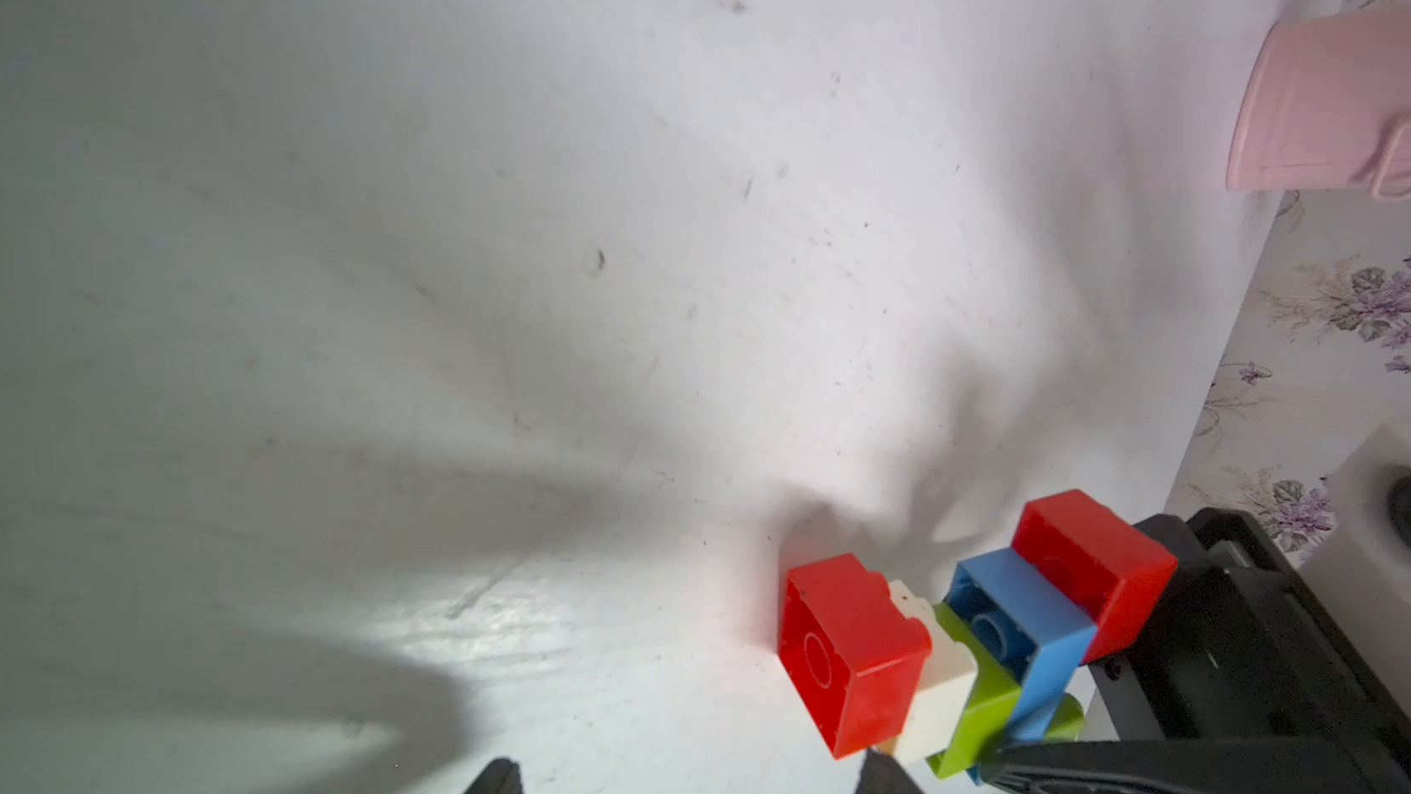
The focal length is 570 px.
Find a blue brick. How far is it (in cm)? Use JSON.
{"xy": [1028, 623], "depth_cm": 15.0}
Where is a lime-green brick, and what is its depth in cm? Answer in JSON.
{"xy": [995, 693], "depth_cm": 15.0}
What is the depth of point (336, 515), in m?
0.08
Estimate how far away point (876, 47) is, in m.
0.12
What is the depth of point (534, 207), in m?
0.08
